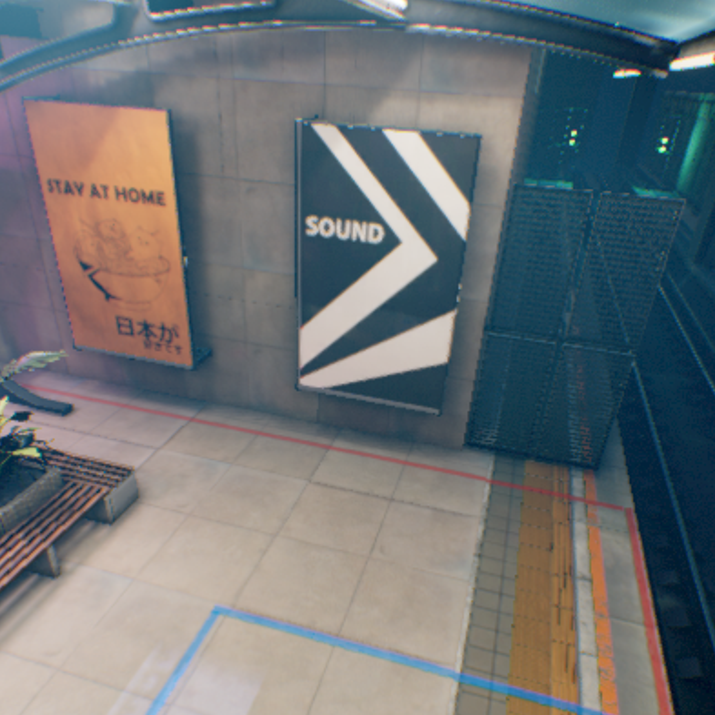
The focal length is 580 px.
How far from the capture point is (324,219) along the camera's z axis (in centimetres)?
943

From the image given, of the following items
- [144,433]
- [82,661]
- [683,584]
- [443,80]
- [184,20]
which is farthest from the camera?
[144,433]

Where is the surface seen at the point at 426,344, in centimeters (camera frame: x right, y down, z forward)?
(114, -15, 973)

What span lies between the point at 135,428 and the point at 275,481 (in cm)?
332

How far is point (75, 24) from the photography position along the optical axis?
33.8ft

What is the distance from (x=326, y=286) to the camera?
32.3 ft

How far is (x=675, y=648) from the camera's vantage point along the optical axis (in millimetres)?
8641

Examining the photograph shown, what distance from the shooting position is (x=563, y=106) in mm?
53260

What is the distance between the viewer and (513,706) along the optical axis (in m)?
6.32

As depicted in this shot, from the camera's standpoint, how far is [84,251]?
35.8 ft

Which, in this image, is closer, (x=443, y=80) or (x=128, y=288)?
(x=443, y=80)

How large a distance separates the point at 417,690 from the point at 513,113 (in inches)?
314

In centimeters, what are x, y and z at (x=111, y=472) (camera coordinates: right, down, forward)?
(-391, 187, 909)

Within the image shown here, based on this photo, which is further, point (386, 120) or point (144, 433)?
point (144, 433)

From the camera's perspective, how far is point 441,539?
8880 mm

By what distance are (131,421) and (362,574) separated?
6099 millimetres

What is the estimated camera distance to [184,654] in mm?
6734

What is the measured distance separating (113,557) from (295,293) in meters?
5.06

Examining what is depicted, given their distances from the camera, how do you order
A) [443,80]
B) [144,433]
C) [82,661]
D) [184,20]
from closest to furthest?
1. [82,661]
2. [184,20]
3. [443,80]
4. [144,433]

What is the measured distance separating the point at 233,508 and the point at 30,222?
7.34 metres

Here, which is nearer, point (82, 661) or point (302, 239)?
point (82, 661)

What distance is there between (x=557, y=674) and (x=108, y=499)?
6.78 meters

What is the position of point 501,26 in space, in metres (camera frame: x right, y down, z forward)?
(1.66, -3.76, 7.30)
